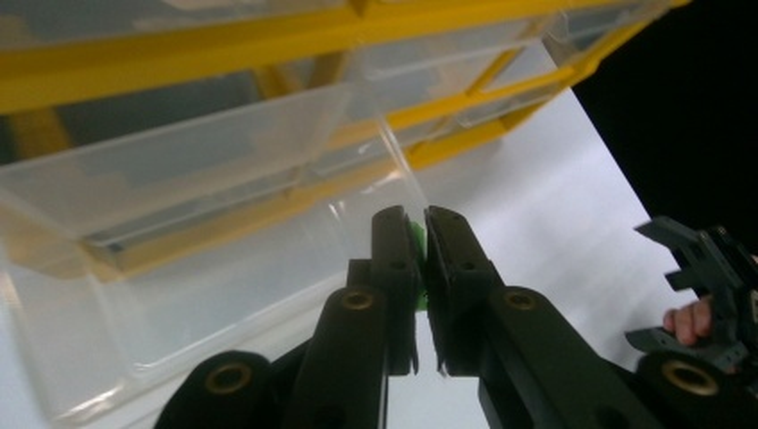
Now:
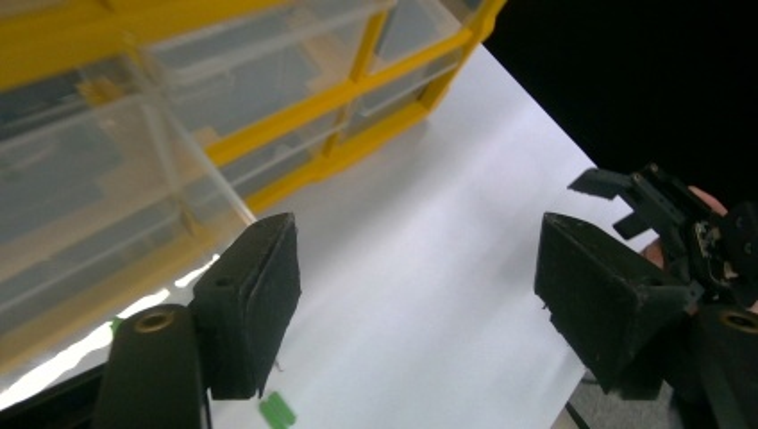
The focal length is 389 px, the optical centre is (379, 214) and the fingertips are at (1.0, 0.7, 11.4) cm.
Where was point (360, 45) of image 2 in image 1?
[485, 70]
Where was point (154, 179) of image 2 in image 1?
[297, 149]
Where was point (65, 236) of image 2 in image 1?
[222, 180]
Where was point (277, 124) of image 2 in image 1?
[398, 119]
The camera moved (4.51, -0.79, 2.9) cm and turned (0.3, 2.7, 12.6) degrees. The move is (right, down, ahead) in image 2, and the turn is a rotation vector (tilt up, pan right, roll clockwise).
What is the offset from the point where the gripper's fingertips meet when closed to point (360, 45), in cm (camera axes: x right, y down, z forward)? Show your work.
Match in image 1: (485, 70)
Lens distortion: small
Without the rotation = (485, 70) rotated by (-0.3, -2.7, -12.6) degrees = (432, 56)
Disparity in x = 432 − 360 = 72 px
Pixels from centre = 432 − 379 = 53 px
Depth = (focal length × move right − pixels from centre × move ahead) ÷ disparity = (389 × 4.51 − 53 × 2.9) ÷ 72 = (1754.39 − 153.7) ÷ 72 = 1600.69 ÷ 72 = 22.2 cm
Right of the camera = (x − centre x) × depth ÷ focal length = (360 − 379) × 22.2 ÷ 389 = -1.1 cm
Down from the camera = (y − centre y) × depth ÷ focal length = (45 − 214) × 22.2 ÷ 389 = -9.6 cm
Offset = (right, down, depth) − fingertips = (-1.1, -9.6, 22.2) − (1.0, 0.7, 11.4) = (-2.1, -10.3, 10.8) cm
If I closed now, would that point be between the fingertips? no
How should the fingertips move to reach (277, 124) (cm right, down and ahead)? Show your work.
Match in image 1: (398, 119)
Lens distortion: small
Without the rotation = (398, 119) rotated by (-0.3, -2.7, -12.6) degrees = (359, 121)
Disparity in x = 359 − 277 = 82 px
Pixels from centre = 359 − 379 = -20 px
Depth = (focal length × move right − pixels from centre × move ahead) ÷ disparity = (389 × 4.51 − (-20) × 2.9) ÷ 82 = (1754.39 − (-58)) ÷ 82 = 1812.39 ÷ 82 = 22.1 cm
Right of the camera = (x − centre x) × depth ÷ focal length = (277 − 379) × 22.1 ÷ 389 = -5.8 cm
Down from the camera = (y − centre y) × depth ÷ focal length = (124 − 214) × 22.1 ÷ 389 = -5.1 cm
Offset = (right, down, depth) − fingertips = (-5.8, -5.1, 22.1) − (1.0, 0.7, 11.4) = (-6.8, -5.8, 10.7) cm
If I closed now, would that point be between the fingertips? no
